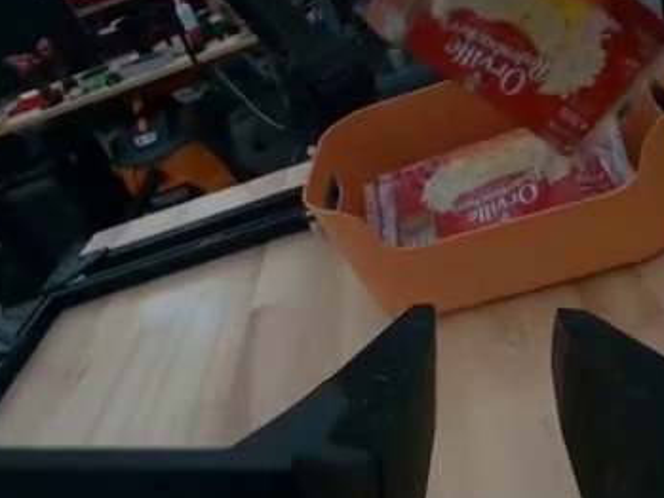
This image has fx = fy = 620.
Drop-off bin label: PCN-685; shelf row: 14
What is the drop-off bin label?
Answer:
The drop-off bin label is PCN-685.
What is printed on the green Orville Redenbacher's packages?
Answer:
The packages are red rather than green, and they show the brand name and a picture of popcorn.
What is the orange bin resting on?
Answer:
The orange bin is on the light wooden tabletop.
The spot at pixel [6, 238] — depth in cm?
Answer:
approximately 309.9 centimetres
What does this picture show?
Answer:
A gripper's dark fingers are over a light wooden table with an orange bin holding red Orville Redenbacher's packages, another such package is above the bin, and a cluttered workbench is in the background.
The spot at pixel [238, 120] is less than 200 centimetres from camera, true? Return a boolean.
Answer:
false
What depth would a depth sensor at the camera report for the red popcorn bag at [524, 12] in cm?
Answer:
approximately 32.9 centimetres
